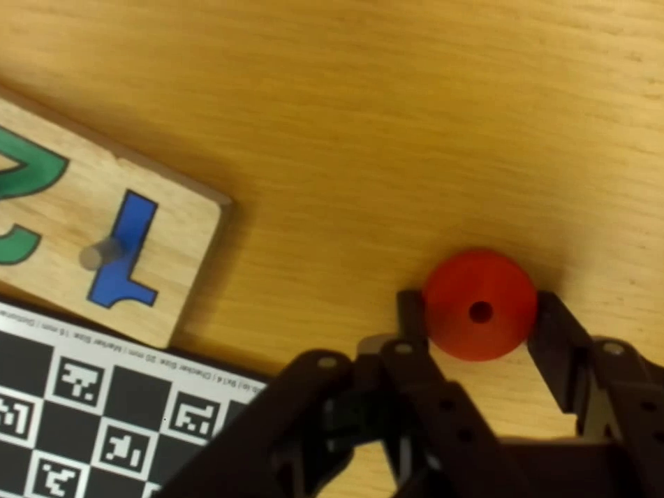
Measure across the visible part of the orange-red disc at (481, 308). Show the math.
True span ~ 3.6 cm
Edges: (474, 248), (488, 359)
Apparent span = sqrt((488 - 474)**2 + (359 - 248)**2) = 112 px
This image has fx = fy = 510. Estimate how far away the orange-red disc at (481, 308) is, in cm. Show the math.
Depth = focal length * true span / apparent span = 510 * 3.6 / 112 = 16.4 cm
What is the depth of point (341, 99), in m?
0.152
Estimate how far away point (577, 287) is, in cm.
16.7
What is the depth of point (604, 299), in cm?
16.8
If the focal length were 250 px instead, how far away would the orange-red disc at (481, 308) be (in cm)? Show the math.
Depth = focal length * true span / apparent span = 250 * 3.6 / 112 = 8.0 cm
